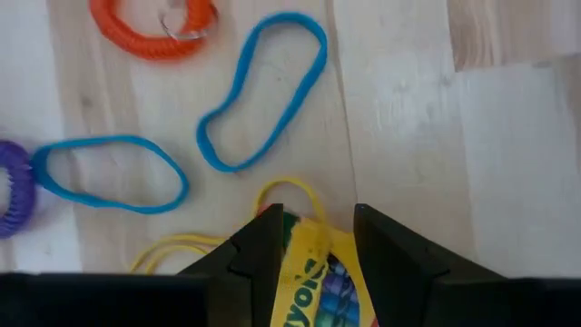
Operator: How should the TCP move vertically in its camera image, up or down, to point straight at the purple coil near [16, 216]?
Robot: Nudge it down.
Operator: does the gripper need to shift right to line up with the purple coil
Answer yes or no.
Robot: no
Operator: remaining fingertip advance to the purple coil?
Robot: Something like 0.022 m.
